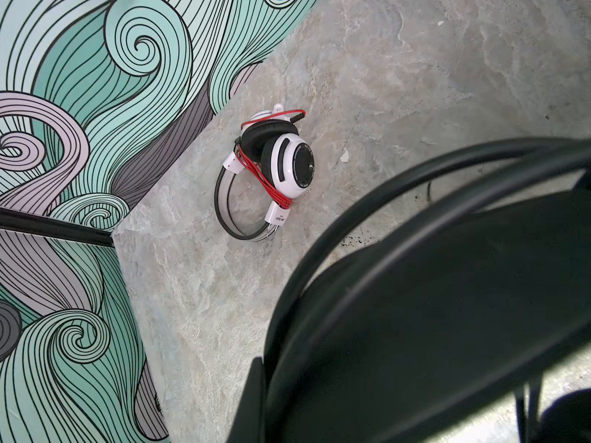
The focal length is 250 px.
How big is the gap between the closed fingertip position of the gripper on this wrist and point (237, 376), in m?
0.395

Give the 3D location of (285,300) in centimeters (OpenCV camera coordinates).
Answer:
(-0.4, 2.4, 8.1)

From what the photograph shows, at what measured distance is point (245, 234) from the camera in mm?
474

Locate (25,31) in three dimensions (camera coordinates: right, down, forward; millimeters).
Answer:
(-405, -267, 336)

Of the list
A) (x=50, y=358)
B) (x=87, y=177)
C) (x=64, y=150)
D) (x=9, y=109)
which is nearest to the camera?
(x=9, y=109)

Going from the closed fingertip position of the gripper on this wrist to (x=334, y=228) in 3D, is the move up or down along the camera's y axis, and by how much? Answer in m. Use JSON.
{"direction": "up", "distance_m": 0.051}

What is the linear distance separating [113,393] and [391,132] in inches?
27.21

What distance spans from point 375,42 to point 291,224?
34.4 centimetres

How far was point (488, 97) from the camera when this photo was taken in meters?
0.389

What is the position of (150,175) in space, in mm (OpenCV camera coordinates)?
(-382, -112, 619)

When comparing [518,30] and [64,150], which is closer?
[518,30]

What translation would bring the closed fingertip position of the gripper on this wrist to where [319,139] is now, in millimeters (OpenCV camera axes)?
(53, -193, 378)

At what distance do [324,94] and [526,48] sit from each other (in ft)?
0.924

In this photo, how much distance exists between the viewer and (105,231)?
64.9 centimetres

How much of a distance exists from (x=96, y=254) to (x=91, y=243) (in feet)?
0.111

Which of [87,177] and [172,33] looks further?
[87,177]

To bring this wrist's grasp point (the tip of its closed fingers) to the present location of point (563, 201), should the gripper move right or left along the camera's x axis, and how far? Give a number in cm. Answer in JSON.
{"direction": "right", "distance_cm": 7.4}

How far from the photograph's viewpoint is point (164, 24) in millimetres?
437

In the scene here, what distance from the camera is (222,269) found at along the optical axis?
482 millimetres

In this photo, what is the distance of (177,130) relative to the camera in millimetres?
581

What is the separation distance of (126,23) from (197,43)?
126 millimetres

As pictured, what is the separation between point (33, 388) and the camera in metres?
0.359

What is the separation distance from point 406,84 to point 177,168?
0.510 m

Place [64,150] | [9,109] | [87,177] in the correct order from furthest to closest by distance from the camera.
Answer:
[87,177], [64,150], [9,109]

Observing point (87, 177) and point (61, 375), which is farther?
point (87, 177)

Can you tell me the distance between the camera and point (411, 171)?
0.082 meters

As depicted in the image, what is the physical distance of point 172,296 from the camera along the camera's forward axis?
0.510m
